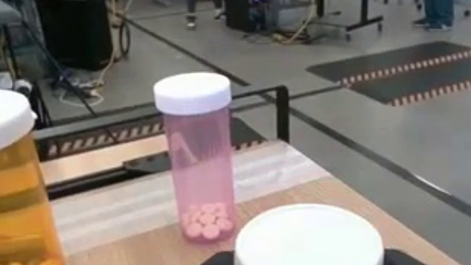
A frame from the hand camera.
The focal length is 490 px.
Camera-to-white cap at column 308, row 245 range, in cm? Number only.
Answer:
8.9
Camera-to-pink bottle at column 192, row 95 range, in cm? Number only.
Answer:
16.7
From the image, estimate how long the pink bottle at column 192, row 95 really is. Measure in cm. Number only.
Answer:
6.5
